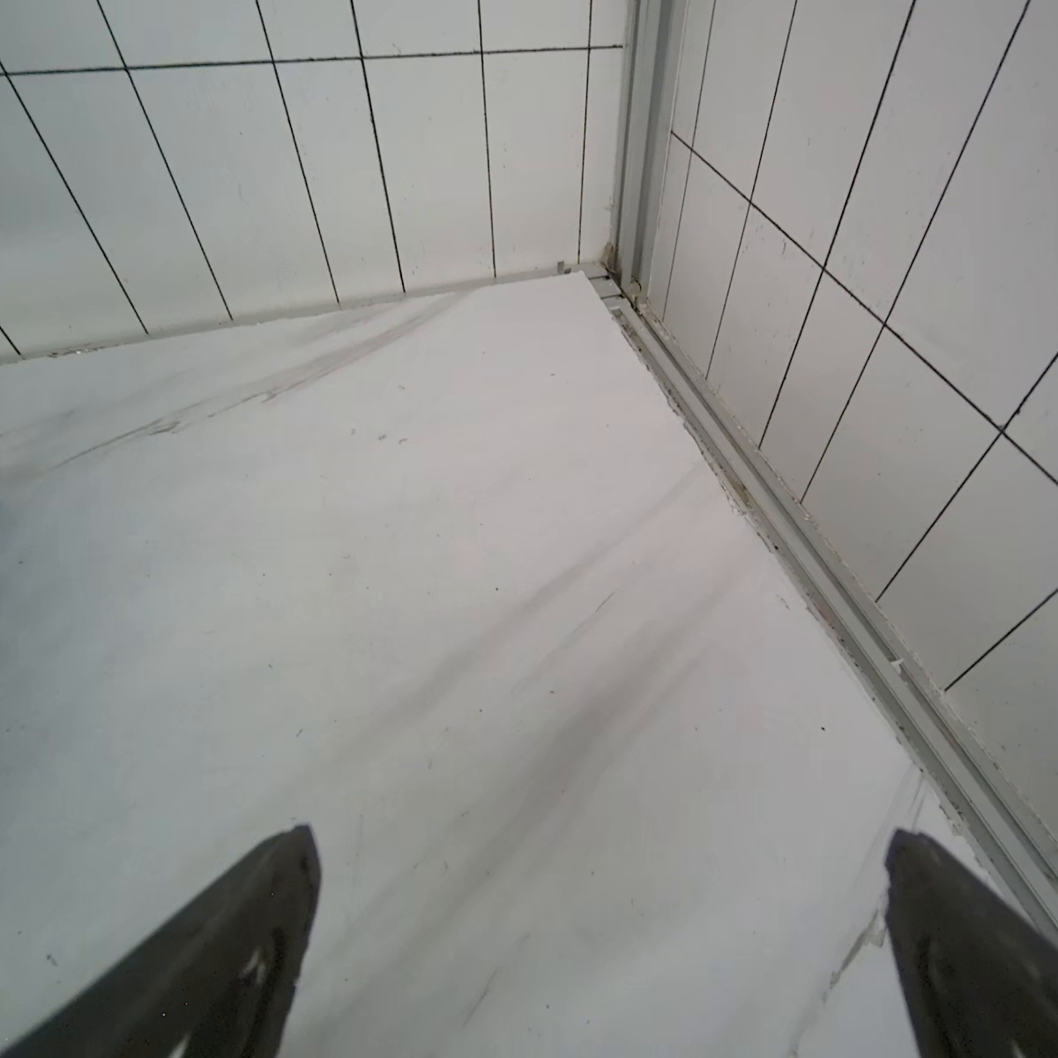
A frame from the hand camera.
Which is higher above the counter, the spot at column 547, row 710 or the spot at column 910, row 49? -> It's the spot at column 910, row 49.
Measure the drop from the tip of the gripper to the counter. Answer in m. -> I'd estimate 0.150 meters.
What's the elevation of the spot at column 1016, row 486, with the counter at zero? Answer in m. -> Its height is 0.067 meters.
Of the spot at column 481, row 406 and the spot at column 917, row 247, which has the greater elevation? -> The spot at column 917, row 247 is higher.
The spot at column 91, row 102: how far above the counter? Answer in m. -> Its height is 0.125 meters.
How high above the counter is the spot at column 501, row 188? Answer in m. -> It's 0.060 meters up.
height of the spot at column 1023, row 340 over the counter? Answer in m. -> Its height is 0.117 meters.
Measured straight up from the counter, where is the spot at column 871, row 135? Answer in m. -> It's 0.153 meters up.
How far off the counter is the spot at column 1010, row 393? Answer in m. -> Its height is 0.097 meters.
